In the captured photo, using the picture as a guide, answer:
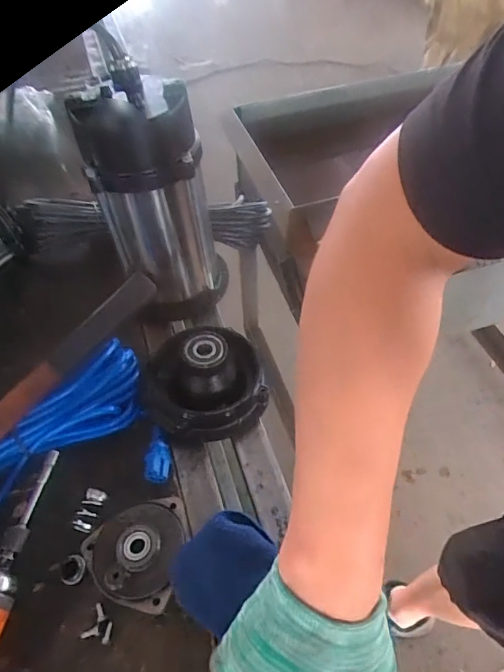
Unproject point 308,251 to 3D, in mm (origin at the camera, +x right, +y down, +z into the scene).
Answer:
(88, -132, 750)

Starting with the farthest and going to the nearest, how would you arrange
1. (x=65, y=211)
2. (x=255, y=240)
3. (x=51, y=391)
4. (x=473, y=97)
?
1. (x=255, y=240)
2. (x=65, y=211)
3. (x=51, y=391)
4. (x=473, y=97)

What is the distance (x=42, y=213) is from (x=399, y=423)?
0.57 m

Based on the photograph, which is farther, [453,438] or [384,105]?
[453,438]

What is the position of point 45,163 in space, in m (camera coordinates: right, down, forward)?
(-0.365, -0.305, 0.848)

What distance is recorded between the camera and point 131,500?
0.47 metres

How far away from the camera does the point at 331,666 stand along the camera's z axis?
30.4cm

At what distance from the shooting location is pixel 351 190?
29.9 cm

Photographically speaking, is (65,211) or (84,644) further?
(65,211)

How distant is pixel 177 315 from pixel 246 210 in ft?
0.66

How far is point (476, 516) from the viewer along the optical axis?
1.25m

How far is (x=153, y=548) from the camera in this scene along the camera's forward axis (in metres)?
0.43

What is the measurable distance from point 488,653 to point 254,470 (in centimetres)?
91.4

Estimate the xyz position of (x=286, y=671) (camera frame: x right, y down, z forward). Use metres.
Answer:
(0.022, 0.214, 0.306)

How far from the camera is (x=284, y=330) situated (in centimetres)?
190.6

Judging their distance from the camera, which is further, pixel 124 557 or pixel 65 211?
pixel 65 211

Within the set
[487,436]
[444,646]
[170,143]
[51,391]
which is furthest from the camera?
[487,436]

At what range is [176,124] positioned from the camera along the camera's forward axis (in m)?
0.45

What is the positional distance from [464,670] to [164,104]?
1185 millimetres

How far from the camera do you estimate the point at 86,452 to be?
50.2 cm

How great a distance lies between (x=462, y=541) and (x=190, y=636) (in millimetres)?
449

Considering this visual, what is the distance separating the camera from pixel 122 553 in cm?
42.9

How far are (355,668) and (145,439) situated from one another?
0.959ft
